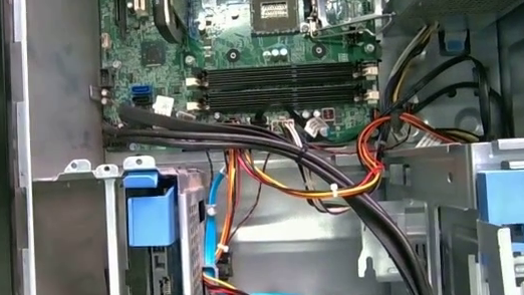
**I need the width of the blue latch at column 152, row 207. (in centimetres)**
roughly 2.6 centimetres

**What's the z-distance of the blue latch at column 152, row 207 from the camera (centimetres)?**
roughly 21.1 centimetres

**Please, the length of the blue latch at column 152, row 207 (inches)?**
roughly 1.6 inches

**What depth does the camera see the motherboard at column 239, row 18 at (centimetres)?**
roughly 35.2 centimetres

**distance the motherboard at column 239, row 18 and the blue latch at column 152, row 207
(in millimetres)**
roughly 212 millimetres

